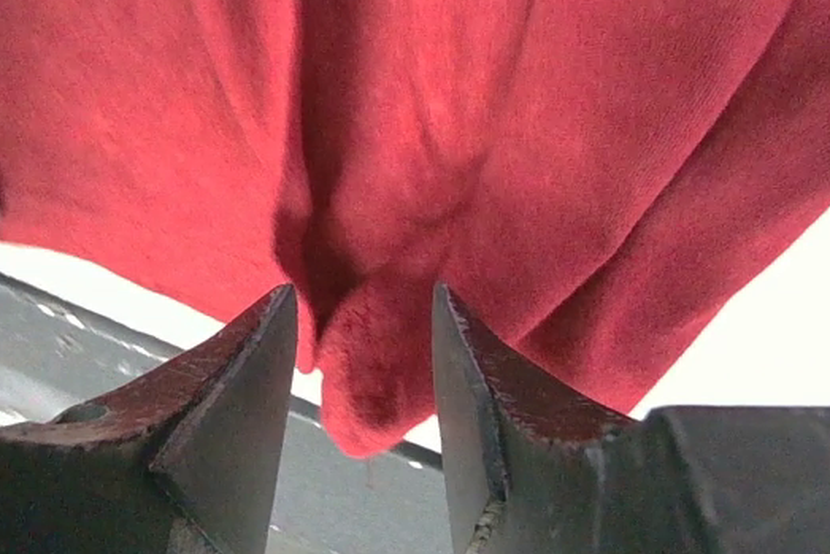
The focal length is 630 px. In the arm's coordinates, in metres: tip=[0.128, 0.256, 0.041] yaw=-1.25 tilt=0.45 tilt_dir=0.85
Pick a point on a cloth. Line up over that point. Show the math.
Cloth: at (564, 83)
Where the gripper would land: (387, 250)
Offset right in the picture ≈ 0.040 m
Offset up in the picture ≈ 0.049 m
Picture right, in the arm's axes = (cos(yaw), sin(yaw)) = (cos(-1.25), sin(-1.25)) = (0.315, -0.949)
Picture up, in the arm's axes = (-sin(yaw), cos(yaw)) = (0.949, 0.315)
Move = offset right × picture right + offset up × picture up = 0.040 × (0.315, -0.949) + 0.049 × (0.949, 0.315) = (0.059, -0.023) m
New position = tip + move = (0.128, 0.256) + (0.059, -0.023) = (0.187, 0.233) m
Length of the move = √(0.059² + (-0.023)²) = 0.063 m
Lined up already (within 0.02 m)? 0.063 ≥ 0.02, so no
